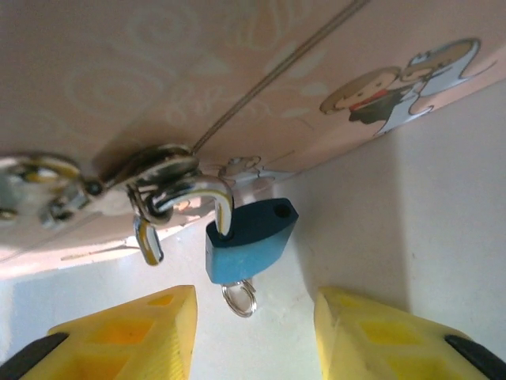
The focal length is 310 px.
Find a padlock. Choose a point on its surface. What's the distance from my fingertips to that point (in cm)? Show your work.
Where the fingertips would meet: pixel (255, 301), depth ≈ 9.4 cm
Padlock: pixel (249, 238), depth ≈ 8.0 cm
Ahead = object depth - fingertip depth = 8.0 - 9.4 = -1.4 cm
Right of the fingertips ≈ -0.2 cm
Down from the fingertips ≈ -2.1 cm
Total distance = √(ahead² + right² + down²) = √((-1.4)² + (-0.2)² + (-2.1)²) = 2.5 cm
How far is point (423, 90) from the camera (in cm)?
6.2
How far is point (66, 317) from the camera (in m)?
0.203
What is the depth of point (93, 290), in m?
0.181
